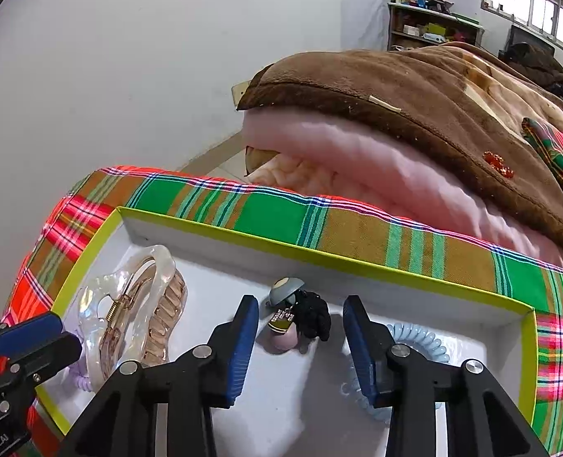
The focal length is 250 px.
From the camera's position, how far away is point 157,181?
8.63 inches

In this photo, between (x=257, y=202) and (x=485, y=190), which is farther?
(x=485, y=190)

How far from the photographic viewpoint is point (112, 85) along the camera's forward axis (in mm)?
567

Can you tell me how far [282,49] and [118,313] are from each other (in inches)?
48.14

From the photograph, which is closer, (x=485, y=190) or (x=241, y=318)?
(x=241, y=318)

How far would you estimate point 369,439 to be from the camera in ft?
0.28

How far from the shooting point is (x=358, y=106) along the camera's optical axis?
9.93 inches

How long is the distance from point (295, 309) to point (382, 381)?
5.9cm

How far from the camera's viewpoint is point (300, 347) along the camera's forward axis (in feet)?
0.39

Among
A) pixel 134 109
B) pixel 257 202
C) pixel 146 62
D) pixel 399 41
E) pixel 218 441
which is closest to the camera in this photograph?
pixel 218 441

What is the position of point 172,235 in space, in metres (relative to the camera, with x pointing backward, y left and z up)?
(-0.157, 0.072, -0.004)

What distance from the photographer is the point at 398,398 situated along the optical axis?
0.06 metres

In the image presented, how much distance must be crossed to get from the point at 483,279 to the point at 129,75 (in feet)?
3.06

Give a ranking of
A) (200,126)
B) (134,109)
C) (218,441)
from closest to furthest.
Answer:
(218,441), (134,109), (200,126)

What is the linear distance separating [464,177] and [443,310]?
0.621ft

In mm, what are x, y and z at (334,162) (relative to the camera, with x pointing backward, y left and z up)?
(-279, -59, 76)

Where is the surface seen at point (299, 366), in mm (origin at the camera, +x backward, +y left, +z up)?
(-114, -8, -69)

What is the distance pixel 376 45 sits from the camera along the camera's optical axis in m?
1.42

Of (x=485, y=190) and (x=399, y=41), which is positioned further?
(x=399, y=41)

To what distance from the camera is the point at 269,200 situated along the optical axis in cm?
18.2

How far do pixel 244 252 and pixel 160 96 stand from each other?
84.8cm

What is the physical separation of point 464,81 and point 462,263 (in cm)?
45.7

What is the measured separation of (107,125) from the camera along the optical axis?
0.63 metres
